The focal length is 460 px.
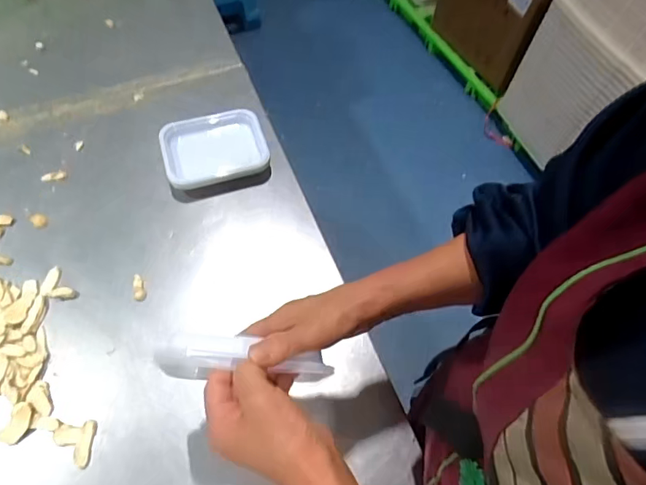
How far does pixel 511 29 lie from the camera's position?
1.60m

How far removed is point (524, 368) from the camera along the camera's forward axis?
0.812 ft

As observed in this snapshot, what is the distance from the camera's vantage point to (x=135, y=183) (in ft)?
2.25

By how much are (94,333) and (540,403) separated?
1.693ft

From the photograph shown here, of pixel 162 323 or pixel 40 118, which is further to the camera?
pixel 40 118

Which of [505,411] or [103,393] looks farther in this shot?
[103,393]

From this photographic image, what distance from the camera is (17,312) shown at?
0.56m

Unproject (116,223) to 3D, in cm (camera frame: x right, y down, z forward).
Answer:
(-29.1, -2.7, 64.5)

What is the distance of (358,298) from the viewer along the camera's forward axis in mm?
380

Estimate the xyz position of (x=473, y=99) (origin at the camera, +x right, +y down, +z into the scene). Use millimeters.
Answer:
(567, -540, 1768)

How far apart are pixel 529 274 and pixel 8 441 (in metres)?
0.54

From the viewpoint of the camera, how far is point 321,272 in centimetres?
60.7

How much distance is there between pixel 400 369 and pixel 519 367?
23.66 inches

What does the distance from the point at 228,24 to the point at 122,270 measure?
62.15 inches

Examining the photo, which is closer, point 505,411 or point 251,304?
point 505,411

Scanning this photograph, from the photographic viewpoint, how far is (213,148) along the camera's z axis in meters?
0.70

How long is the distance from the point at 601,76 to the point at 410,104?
66.1 cm

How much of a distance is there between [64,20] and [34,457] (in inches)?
29.34

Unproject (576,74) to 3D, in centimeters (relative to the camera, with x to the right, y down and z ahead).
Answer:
(67.1, -44.5, 125.2)

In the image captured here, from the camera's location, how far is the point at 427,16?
195.9 cm

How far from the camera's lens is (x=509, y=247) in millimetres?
373

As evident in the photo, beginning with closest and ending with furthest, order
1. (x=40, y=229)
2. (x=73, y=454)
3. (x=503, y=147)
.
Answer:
(x=73, y=454), (x=40, y=229), (x=503, y=147)

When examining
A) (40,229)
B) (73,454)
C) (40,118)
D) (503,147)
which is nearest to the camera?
(73,454)
